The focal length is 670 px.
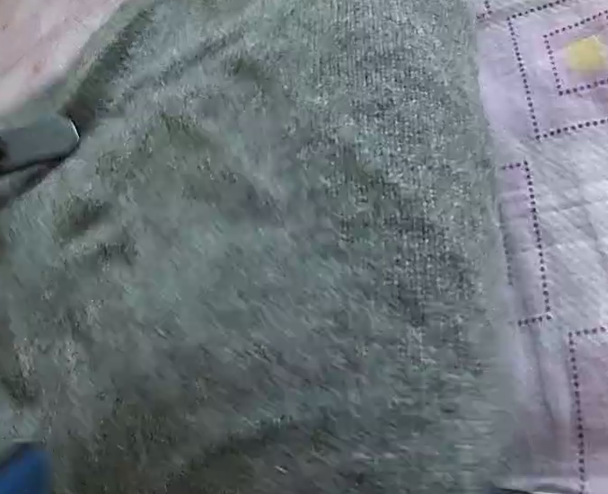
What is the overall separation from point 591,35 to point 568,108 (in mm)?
22

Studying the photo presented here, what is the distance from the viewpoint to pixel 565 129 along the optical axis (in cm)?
16.0

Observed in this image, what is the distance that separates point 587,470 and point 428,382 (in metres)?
0.042

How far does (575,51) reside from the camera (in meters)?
0.163

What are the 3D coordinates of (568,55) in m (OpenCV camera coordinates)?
(0.071, -0.051, 0.164)

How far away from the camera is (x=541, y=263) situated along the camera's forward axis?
0.506 feet

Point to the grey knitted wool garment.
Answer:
(270, 214)

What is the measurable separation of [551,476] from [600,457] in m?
0.012

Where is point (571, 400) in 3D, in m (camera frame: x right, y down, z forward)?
(0.059, 0.032, 0.136)

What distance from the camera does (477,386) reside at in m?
0.127

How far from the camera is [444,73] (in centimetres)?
15.2

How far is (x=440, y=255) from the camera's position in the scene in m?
0.135

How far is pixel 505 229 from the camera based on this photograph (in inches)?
6.42

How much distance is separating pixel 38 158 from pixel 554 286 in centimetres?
18.9

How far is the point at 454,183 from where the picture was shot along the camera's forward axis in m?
0.142
